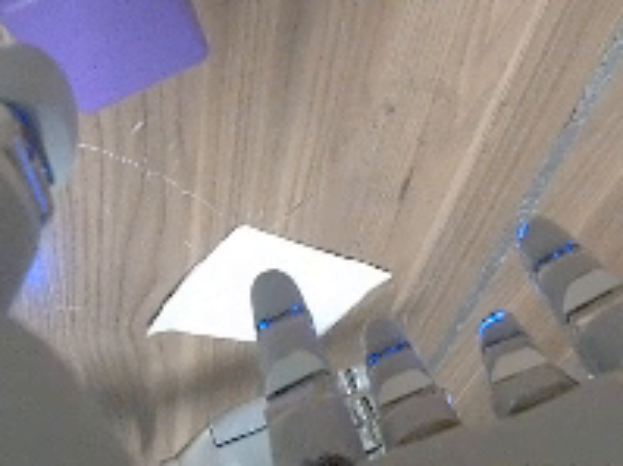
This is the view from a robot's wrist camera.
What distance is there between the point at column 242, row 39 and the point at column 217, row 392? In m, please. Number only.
0.331
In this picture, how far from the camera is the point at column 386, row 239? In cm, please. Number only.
49.1
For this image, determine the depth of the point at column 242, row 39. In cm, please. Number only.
32.0
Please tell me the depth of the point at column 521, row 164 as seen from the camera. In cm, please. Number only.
47.4
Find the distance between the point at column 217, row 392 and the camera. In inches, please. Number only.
22.9
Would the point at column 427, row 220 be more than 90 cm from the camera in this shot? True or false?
false
